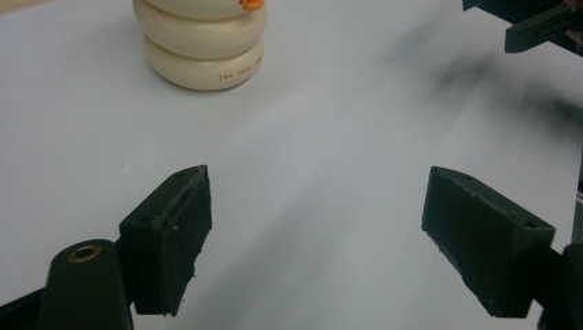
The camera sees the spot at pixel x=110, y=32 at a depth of 280 mm.
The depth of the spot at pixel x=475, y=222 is 77 mm.
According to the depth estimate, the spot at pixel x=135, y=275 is 67 mm from the camera.
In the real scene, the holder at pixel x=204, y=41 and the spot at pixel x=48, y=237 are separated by 158 mm, point to point.
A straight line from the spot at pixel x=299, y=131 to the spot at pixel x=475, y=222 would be 186 mm long.
